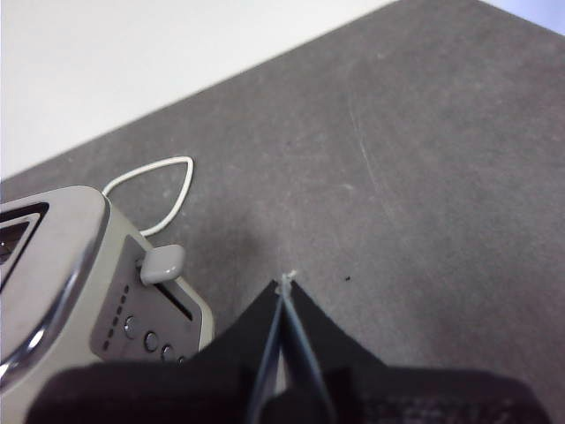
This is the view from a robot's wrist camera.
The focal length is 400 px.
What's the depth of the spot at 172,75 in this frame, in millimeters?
~722 millimeters
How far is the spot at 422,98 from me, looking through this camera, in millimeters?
~517 millimeters
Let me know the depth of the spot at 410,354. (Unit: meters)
~0.312 meters
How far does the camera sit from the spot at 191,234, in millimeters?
~490 millimeters
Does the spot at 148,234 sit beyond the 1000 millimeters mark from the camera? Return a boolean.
false
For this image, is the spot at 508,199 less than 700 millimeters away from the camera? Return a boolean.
true
